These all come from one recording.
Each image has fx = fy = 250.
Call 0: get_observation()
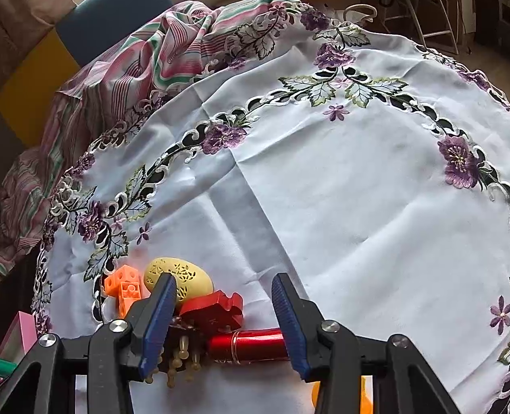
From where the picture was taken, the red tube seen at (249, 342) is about 0.151 m away.
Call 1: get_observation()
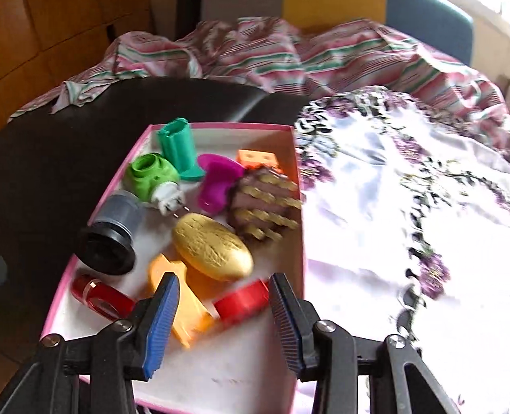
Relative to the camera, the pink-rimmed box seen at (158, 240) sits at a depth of 0.217 m.
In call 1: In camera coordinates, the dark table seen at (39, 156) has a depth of 0.336 m.
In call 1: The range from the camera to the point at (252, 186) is 0.190 m.
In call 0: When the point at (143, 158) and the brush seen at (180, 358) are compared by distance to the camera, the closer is the brush seen at (180, 358).
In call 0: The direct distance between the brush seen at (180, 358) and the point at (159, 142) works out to 0.302 m.
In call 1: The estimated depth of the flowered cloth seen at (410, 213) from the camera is 0.257 m.
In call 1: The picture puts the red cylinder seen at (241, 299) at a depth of 0.152 m.
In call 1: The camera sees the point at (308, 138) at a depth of 0.332 m.
